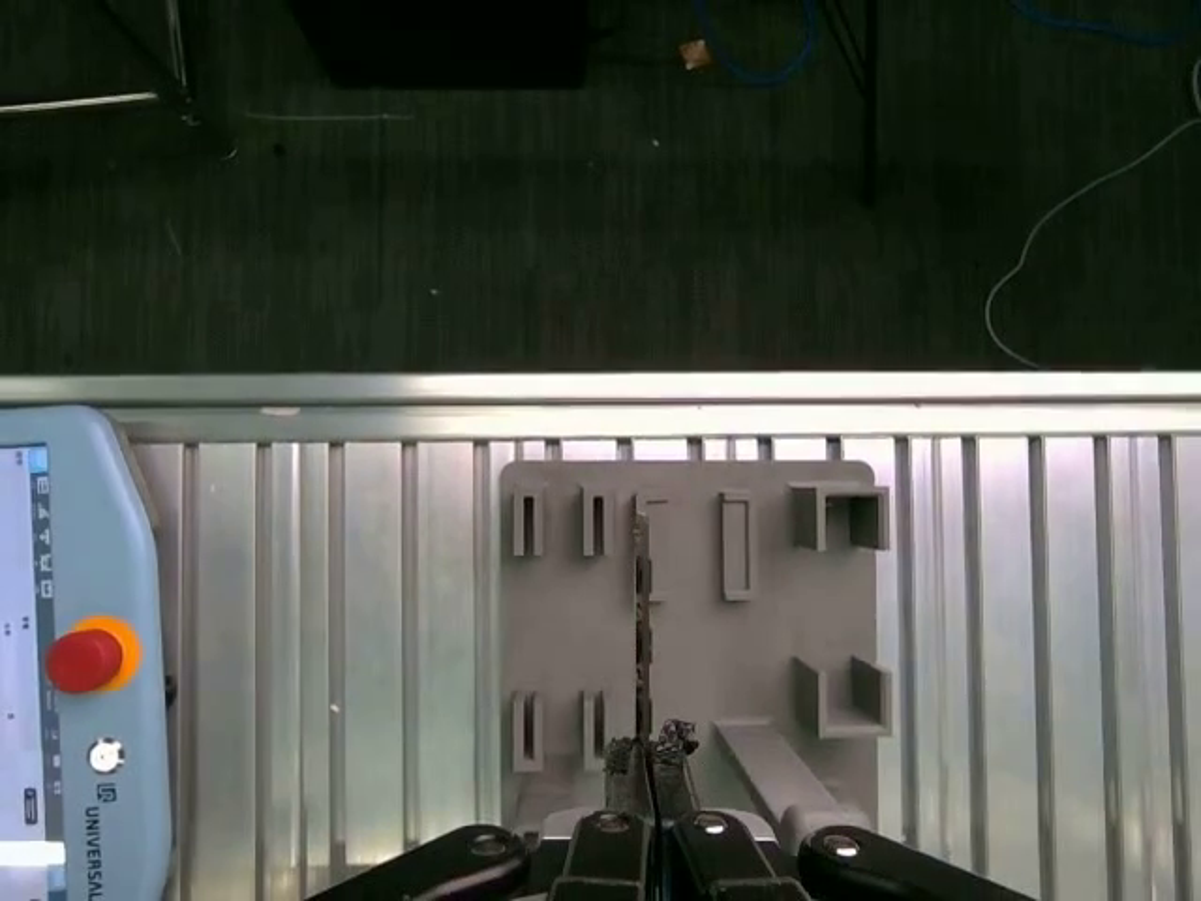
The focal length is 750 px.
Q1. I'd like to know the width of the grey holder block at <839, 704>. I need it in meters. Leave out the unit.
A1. 0.047

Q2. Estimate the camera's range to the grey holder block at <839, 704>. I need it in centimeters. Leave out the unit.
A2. 40.7

